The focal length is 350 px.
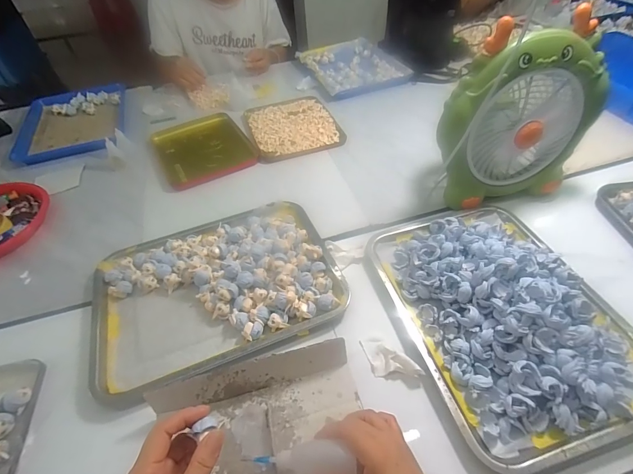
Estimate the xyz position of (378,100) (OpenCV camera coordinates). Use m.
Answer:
(0.161, -0.359, 0.912)

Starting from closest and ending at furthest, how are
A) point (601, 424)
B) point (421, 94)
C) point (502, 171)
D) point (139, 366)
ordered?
point (601, 424) < point (139, 366) < point (502, 171) < point (421, 94)

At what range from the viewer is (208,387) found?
0.404 meters

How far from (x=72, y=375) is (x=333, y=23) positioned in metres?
2.294

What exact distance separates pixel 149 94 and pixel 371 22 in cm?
160.2

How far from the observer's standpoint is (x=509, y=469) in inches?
13.62

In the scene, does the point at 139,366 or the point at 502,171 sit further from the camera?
the point at 502,171

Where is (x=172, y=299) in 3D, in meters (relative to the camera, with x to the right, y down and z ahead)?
(-0.222, 0.096, 0.535)

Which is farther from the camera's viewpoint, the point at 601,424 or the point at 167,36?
the point at 167,36

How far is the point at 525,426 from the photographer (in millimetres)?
374

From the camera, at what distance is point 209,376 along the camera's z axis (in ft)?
1.299

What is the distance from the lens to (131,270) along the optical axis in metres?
0.553

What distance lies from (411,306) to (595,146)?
587 millimetres

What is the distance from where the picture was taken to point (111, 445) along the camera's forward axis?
0.398m

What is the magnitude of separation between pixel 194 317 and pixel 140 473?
235 mm

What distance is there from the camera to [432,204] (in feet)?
2.134

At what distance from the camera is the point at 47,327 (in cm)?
57.5

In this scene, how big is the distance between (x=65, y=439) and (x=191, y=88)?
915 mm

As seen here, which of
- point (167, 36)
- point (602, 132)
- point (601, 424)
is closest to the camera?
point (601, 424)

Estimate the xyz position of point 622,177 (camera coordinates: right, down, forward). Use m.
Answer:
(0.544, -0.105, 0.617)

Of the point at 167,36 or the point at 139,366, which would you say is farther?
the point at 167,36

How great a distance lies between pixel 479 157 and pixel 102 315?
0.628 metres

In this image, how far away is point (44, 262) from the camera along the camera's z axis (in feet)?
1.964
